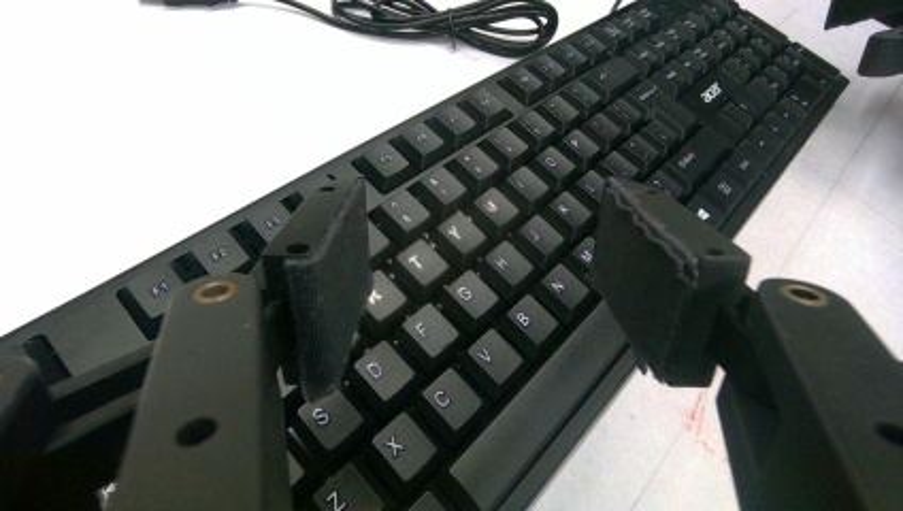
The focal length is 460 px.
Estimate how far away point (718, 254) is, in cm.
8.1
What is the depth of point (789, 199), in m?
0.241
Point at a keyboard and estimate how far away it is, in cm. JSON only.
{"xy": [676, 101], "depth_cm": 23.8}
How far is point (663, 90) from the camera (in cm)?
24.0
